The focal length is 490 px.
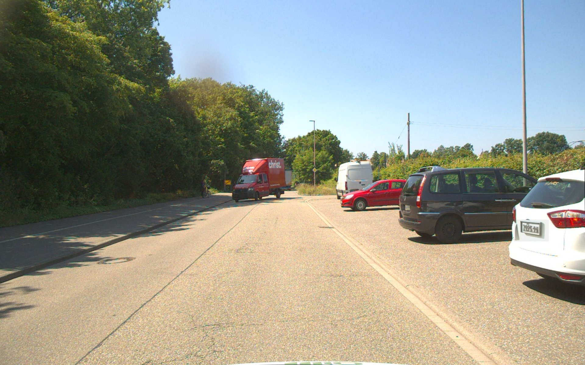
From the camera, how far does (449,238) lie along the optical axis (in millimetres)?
11822

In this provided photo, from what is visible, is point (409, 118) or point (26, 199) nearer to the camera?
point (26, 199)

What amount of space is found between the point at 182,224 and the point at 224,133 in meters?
57.1

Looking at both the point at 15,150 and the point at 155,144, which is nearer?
the point at 15,150

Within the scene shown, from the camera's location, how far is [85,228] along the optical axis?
1677 cm

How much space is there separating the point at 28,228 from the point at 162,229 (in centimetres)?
435

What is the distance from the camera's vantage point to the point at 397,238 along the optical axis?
1320 centimetres

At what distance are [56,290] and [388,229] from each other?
10385 millimetres

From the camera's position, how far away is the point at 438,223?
38.9 feet

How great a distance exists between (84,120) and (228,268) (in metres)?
19.7

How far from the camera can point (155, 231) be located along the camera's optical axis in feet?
57.3

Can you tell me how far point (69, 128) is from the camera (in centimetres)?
2319

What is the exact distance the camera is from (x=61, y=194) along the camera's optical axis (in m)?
23.3

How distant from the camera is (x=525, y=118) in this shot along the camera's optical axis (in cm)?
1617

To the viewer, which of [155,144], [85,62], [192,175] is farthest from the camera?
[192,175]

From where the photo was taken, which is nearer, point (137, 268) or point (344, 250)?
point (137, 268)

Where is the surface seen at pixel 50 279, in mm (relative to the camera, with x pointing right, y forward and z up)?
(-4310, 8595, -1659)

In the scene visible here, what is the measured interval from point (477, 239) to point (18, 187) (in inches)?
701

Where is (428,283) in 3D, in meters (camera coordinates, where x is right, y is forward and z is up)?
(1.98, 7.42, -1.50)

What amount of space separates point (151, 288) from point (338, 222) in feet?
40.0

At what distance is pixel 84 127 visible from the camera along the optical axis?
23.8 metres

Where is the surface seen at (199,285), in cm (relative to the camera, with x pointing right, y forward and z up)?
(-145, 728, -149)

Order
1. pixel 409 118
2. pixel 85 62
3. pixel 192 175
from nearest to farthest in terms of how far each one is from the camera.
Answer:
pixel 85 62 → pixel 192 175 → pixel 409 118
